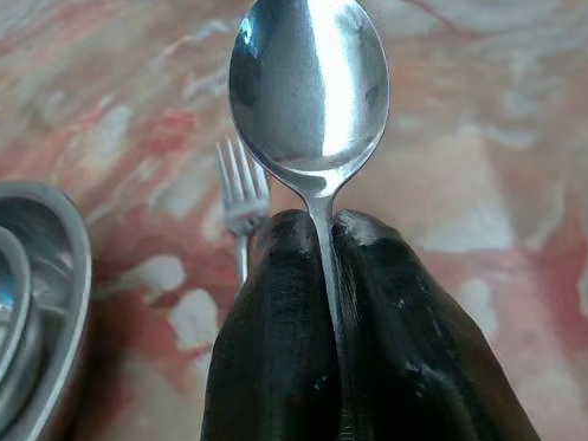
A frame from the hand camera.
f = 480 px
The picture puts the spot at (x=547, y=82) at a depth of 0.22m.
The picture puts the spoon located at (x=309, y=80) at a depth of 0.12m.
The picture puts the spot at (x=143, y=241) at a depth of 0.24m.
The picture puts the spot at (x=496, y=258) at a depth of 0.18m.
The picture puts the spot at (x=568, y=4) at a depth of 0.25m.
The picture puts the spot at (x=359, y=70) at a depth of 0.12m.
